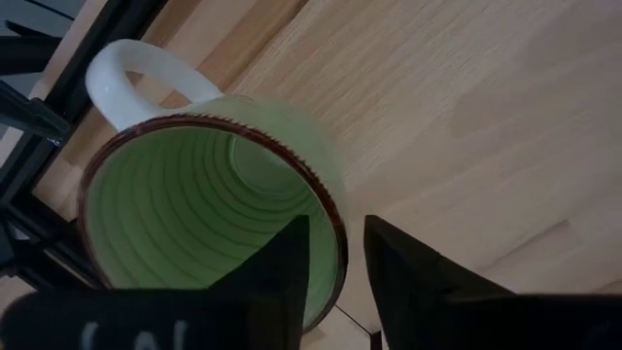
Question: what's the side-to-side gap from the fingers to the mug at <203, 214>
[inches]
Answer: left 2.4

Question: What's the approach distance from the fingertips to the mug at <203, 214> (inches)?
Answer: 1.3

